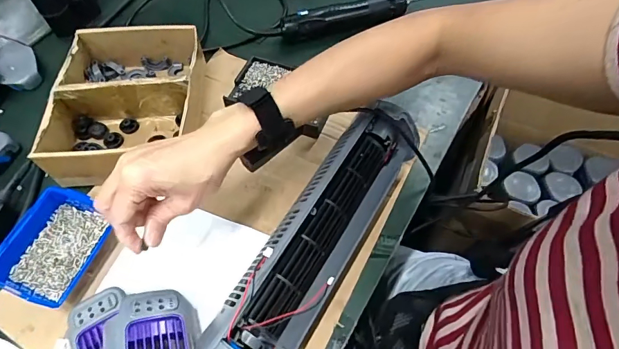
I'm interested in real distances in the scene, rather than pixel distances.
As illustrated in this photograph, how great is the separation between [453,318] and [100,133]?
1.568ft

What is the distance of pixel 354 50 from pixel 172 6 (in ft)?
1.39

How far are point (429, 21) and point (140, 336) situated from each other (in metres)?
0.37

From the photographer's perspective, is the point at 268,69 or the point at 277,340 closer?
the point at 277,340

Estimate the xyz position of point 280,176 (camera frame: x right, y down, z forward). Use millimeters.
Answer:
(-36, 3, 469)

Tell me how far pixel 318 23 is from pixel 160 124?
269 mm

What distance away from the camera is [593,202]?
244mm

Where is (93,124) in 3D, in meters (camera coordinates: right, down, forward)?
(-0.281, -0.065, 0.484)

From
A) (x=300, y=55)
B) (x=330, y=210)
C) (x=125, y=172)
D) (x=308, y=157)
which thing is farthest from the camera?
(x=300, y=55)

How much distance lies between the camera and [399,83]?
0.35m

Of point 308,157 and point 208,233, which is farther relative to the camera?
point 308,157

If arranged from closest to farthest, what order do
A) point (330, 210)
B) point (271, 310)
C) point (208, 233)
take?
point (271, 310) < point (330, 210) < point (208, 233)

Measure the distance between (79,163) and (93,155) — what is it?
0.03m

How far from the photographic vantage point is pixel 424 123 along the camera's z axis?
513 mm

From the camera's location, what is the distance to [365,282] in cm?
41.0

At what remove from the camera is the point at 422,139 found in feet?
1.62

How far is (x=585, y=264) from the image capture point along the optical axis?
230mm

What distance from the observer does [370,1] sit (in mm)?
583

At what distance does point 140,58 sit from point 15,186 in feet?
0.76

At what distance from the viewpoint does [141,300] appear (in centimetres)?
35.0

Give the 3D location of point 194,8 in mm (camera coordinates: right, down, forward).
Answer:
(-187, -270, 612)

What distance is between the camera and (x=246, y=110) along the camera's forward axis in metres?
0.32

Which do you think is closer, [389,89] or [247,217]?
[389,89]
